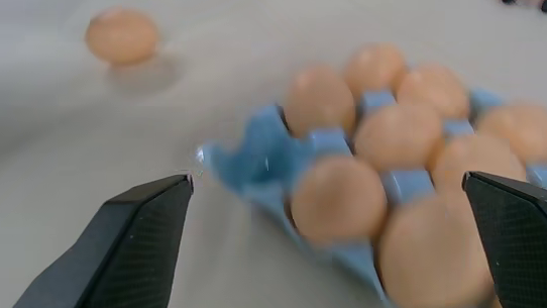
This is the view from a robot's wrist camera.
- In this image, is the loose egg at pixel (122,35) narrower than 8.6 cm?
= yep
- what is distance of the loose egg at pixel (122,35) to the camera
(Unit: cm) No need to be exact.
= 29
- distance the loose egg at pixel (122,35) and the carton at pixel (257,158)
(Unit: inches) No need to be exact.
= 6
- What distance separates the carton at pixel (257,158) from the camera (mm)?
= 215
